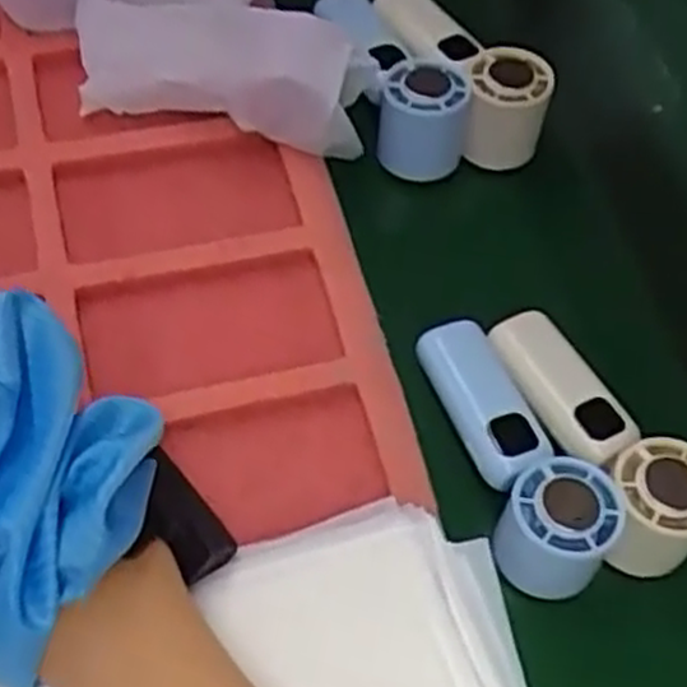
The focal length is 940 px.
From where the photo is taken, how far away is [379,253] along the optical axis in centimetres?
62.7

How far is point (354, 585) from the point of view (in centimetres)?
43.4

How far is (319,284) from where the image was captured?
529mm

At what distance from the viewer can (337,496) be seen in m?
0.479

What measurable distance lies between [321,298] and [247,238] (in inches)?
2.22

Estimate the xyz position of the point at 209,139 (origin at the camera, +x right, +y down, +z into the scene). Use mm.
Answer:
(-81, -123, 567)

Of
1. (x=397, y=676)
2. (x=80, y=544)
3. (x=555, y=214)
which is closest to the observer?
(x=80, y=544)

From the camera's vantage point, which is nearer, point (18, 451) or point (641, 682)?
point (18, 451)

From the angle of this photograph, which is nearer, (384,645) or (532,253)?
(384,645)

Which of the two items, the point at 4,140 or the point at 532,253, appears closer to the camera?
the point at 4,140

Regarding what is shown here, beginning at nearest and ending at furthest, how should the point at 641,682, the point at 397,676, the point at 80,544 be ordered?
the point at 80,544, the point at 397,676, the point at 641,682

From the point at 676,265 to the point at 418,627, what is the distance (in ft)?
1.098

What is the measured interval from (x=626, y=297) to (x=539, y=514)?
247mm

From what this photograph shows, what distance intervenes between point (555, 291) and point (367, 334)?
0.181 m

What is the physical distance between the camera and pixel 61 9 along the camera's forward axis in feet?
1.879

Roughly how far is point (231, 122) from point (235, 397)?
0.176 metres

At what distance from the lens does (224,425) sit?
0.494 meters

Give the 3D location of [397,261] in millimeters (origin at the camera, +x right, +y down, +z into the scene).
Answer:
(36, -54, 630)

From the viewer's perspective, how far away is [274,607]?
425 millimetres

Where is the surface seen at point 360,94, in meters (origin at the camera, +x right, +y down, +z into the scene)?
(0.010, -0.152, 0.579)

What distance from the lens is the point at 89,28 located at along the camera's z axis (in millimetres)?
570

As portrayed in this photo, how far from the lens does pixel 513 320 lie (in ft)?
1.767

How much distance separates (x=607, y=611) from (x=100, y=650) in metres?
0.263
